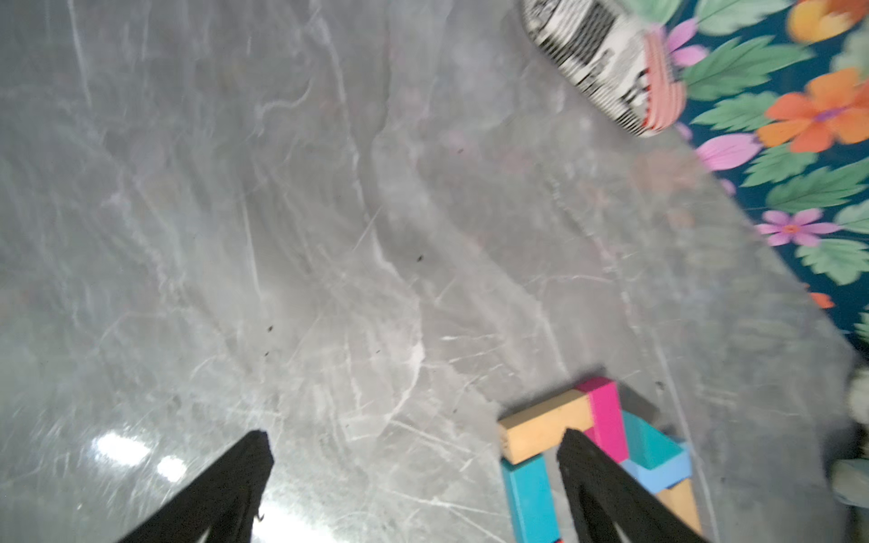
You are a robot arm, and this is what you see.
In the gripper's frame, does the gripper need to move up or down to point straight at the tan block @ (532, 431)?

down

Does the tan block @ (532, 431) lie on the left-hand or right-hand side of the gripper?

right

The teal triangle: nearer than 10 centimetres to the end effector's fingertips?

no

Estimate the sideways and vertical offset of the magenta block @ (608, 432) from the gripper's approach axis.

right: 14.7 centimetres / down: 12.8 centimetres

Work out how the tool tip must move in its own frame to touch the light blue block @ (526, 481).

right: 7.4 centimetres / down: 13.6 centimetres / forward: 6.9 centimetres

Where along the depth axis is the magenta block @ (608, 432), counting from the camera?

24.1 centimetres

